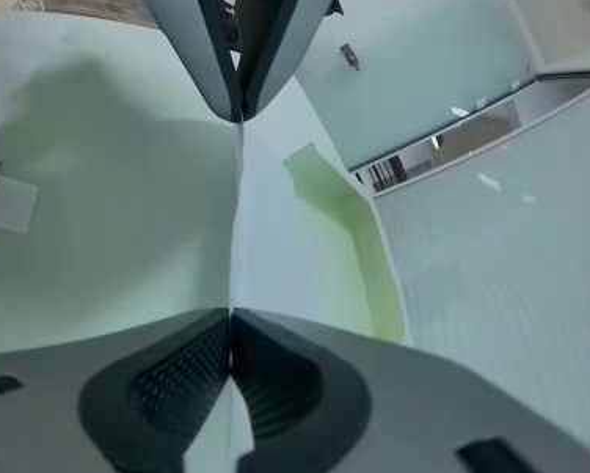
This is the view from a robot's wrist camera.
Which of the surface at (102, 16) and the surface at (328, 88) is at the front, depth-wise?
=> surface at (102, 16)
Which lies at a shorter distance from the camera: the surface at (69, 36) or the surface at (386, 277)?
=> surface at (69, 36)
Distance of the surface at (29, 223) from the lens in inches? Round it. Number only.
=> 2
